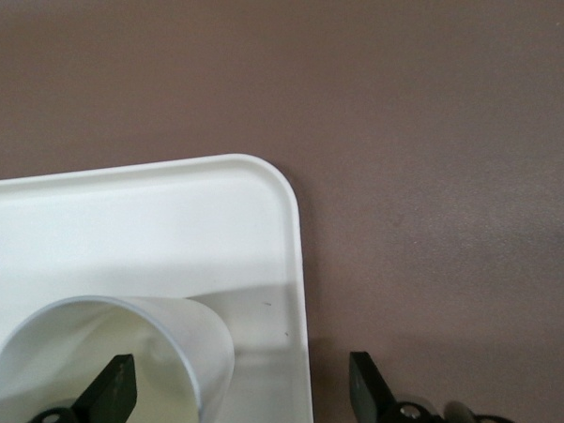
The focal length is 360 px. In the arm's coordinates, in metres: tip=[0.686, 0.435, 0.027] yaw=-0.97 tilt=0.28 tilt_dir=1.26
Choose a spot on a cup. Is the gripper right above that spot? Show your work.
Cup: at (179, 341)
Going straight down, the gripper lands at: (242, 358)
Offset right in the picture ~ -0.009 m
Offset up in the picture ~ 0.017 m
Picture right, in the arm's axes = (cos(yaw), sin(yaw)) = (cos(-0.97), sin(-0.97)) = (0.565, -0.825)
Picture up, in the arm's axes = (-sin(yaw), cos(yaw)) = (0.825, 0.565)
Move = offset right * picture right + offset up * picture up = -0.009 * (0.565, -0.825) + 0.017 * (0.825, 0.565) = (0.009, 0.017) m
New position = tip + move = (0.686, 0.435) + (0.009, 0.017) = (0.695, 0.452) m
Distance to move = sqrt(0.009**2 + 0.017**2) = 0.019 m
Lined up (within 0.02 m)? 0.019 < 0.02, so yes
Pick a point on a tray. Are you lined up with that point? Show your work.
Tray: at (202, 229)
Going straight down, the gripper lands at: (242, 358)
Offset right in the picture ~ -0.027 m
Offset up in the picture ~ 0.062 m
Picture right, in the arm's axes = (cos(yaw), sin(yaw)) = (cos(-0.97), sin(-0.97)) = (0.565, -0.825)
Picture up, in the arm's axes = (-sin(yaw), cos(yaw)) = (0.825, 0.565)
Move = offset right * picture right + offset up * picture up = -0.027 * (0.565, -0.825) + 0.062 * (0.825, 0.565) = (0.036, 0.057) m
New position = tip + move = (0.686, 0.435) + (0.036, 0.057) = (0.722, 0.492) m
Distance to move = sqrt(0.036**2 + 0.057**2) = 0.067 m
Lined up (within 0.02 m)? 0.067 >= 0.02, so no
